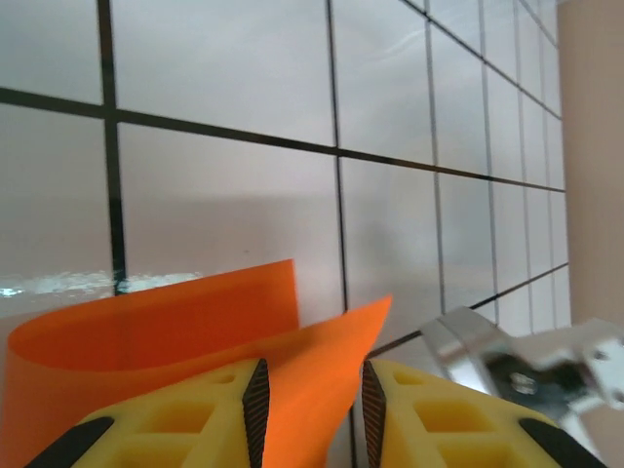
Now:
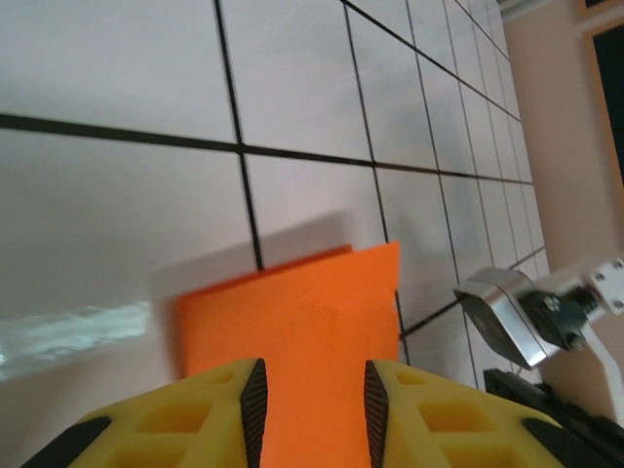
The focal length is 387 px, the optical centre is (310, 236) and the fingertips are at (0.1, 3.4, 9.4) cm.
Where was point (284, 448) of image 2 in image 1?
out of view
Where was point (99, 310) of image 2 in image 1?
out of view
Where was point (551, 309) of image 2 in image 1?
[519, 391]
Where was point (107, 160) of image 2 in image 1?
out of view
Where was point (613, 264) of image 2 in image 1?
[620, 342]
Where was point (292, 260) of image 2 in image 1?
[183, 280]
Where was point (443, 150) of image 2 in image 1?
[447, 145]
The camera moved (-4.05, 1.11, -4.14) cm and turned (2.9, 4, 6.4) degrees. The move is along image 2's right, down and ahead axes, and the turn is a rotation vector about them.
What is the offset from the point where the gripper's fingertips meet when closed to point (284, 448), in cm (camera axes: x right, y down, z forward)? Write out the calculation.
In image 1: out of view, so can't triangulate
Depth by eye ≈ 14.2 cm
Right of the camera = (x − centre x) × depth / focal length = (284 − 310) × 14.2 / 387 = -1.0 cm
Down from the camera = (y − centre y) × depth / focal length = (448 − 236) × 14.2 / 387 = 7.8 cm
Offset = (right, down, depth) − fingertips = (-1.0, 7.8, 14.2) − (0.1, 3.4, 9.4) = (-1.1, 4.4, 4.8) cm
If I closed now, would that point be between the fingertips? no
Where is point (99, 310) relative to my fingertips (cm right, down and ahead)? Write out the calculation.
In image 1: out of view, so can't triangulate
Depth by eye ≈ 10.1 cm
Right of the camera = (x − centre x) × depth / focal length = (99 − 310) × 10.1 / 387 = -5.5 cm
Down from the camera = (y − centre y) × depth / focal length = (310 − 236) × 10.1 / 387 = 1.9 cm
Offset = (right, down, depth) − fingertips = (-5.5, 1.9, 10.1) − (0.1, 3.4, 9.4) = (-5.6, -1.5, 0.7) cm
If I closed now, would that point be between the fingertips? no
